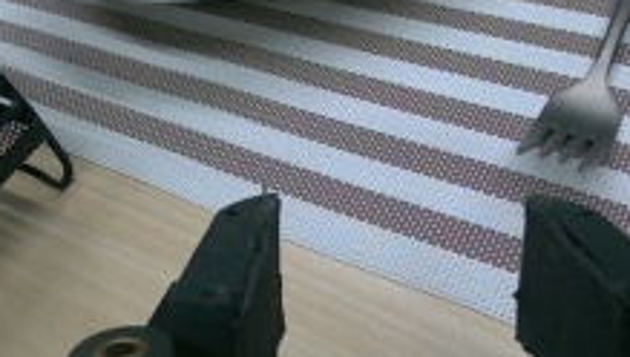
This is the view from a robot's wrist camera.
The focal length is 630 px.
| camera depth of the fork seen at [602, 59] | 20.5 cm |
| less depth (the spot at [447, 148] vs the spot at [251, 323]) | the spot at [251, 323] |
| extra camera distance the spot at [312, 179] compared to the spot at [375, 326] | 3.5 cm |
| direct distance the fork seen at [602, 59]–the spot at [447, 148] | 6.2 cm |
| distance from camera to the spot at [199, 231] | 19.6 cm |
